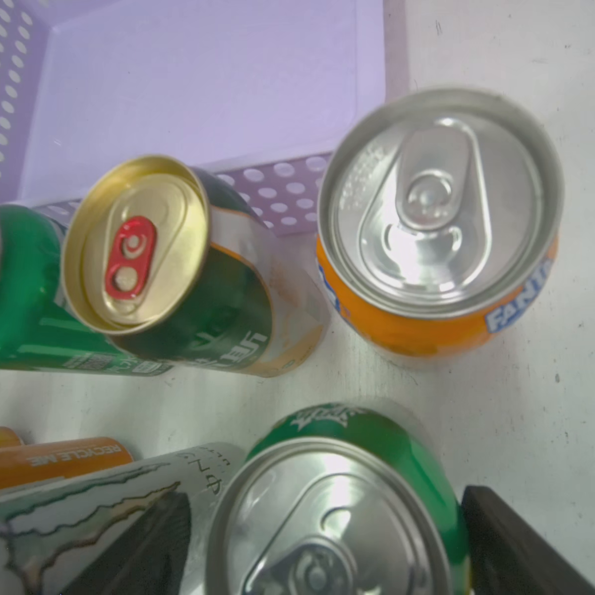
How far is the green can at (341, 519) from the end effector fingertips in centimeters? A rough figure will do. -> 3 cm
